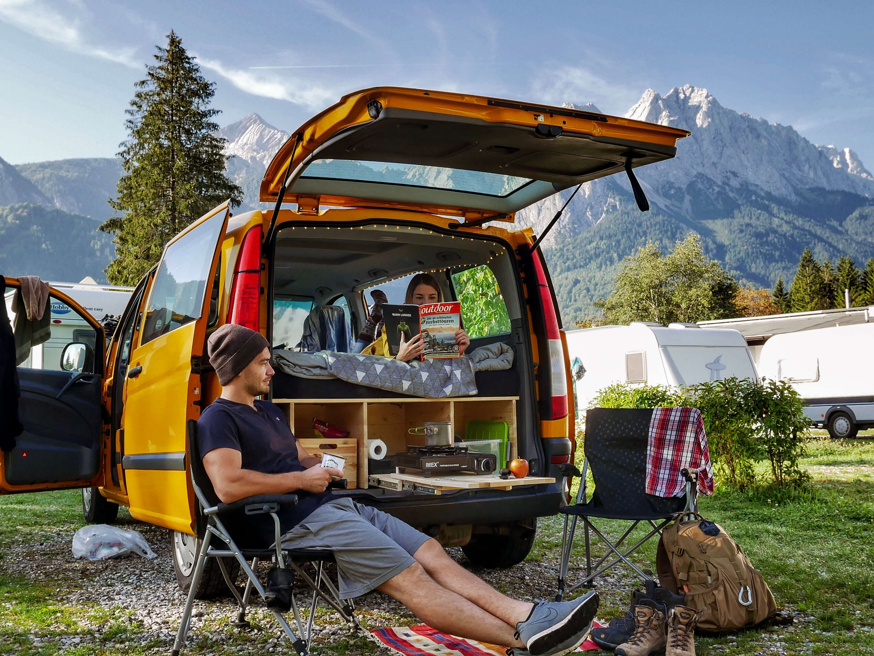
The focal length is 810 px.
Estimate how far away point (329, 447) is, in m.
3.814
